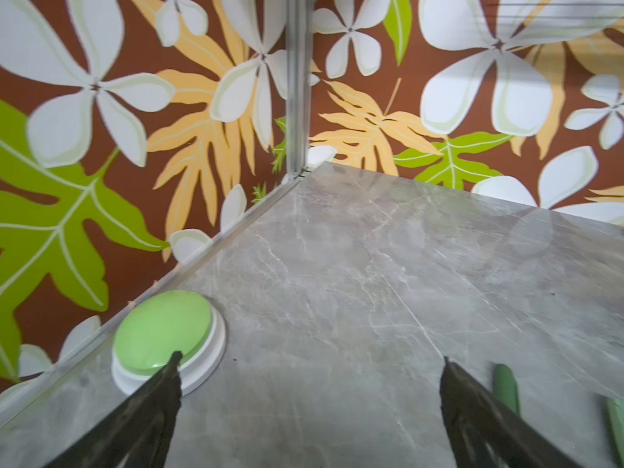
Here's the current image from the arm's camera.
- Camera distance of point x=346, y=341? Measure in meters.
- I'd say 0.245 m.
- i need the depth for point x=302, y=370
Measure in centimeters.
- Looks like 22.2 cm.
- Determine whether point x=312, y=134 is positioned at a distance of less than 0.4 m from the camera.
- no
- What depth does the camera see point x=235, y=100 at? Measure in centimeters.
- Point x=235, y=100 sits about 39.0 cm away.
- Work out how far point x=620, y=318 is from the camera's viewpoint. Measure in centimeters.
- 27.9 cm, roughly.
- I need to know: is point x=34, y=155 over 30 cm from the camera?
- no
